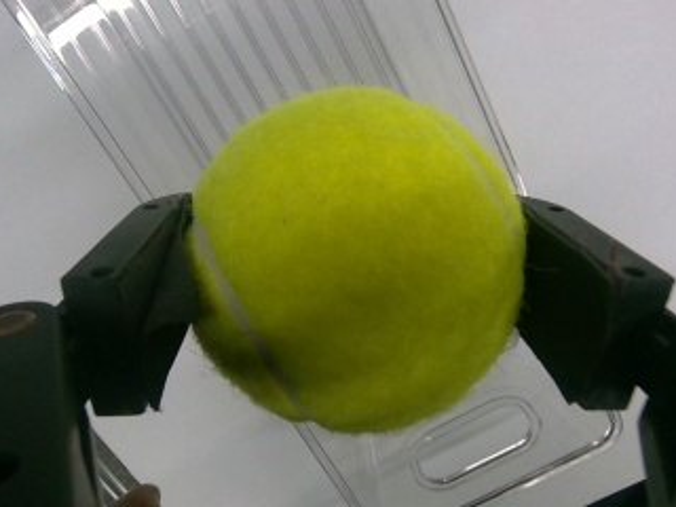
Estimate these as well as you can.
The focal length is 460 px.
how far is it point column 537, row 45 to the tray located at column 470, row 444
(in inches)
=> About 7.9 inches
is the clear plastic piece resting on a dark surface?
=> No, the surface under it is pale.
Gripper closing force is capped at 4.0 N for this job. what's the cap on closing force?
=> 4.0 N
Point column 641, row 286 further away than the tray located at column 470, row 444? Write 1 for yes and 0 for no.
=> 0
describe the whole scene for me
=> A fuzzy yellow-green tennis ball sits between two dark gripper jaws in the middle of the view. Behind it is a clear plastic tray with ridges at one end and a rounded slot at the other. The background is a plain whitish surface.
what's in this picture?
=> A dark two-jaw gripper is holding a fuzzy yellow-green ball above a clear plastic tray on a pale surface.
